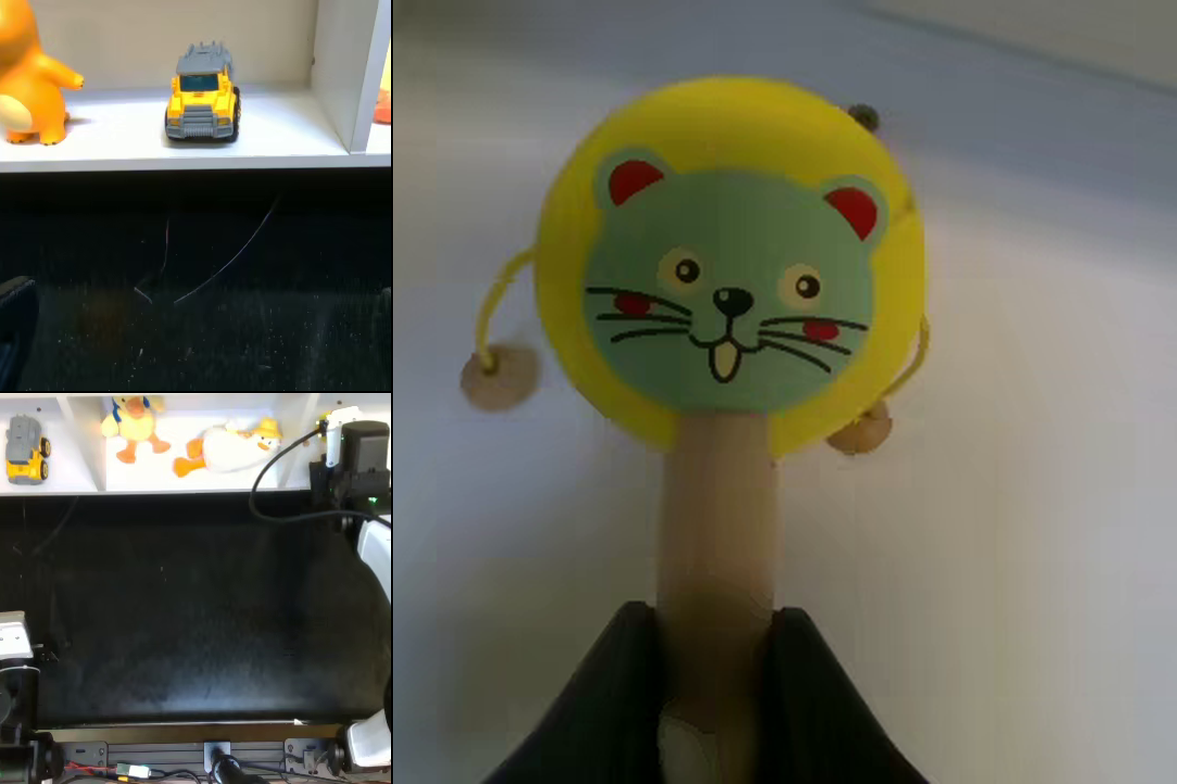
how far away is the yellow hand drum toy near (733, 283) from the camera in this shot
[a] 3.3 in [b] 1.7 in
a
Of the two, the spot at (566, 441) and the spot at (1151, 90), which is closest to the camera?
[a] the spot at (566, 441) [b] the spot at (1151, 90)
a
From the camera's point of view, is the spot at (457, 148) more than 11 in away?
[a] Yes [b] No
b
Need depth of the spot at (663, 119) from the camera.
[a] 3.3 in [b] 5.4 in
a
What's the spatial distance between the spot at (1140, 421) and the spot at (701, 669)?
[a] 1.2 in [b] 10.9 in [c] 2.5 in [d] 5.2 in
d
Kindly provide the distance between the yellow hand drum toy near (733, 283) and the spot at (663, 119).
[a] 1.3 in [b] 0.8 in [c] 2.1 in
b
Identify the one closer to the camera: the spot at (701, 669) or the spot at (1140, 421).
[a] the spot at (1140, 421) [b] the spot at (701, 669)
b
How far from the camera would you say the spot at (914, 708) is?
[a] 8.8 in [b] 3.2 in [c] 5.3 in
c
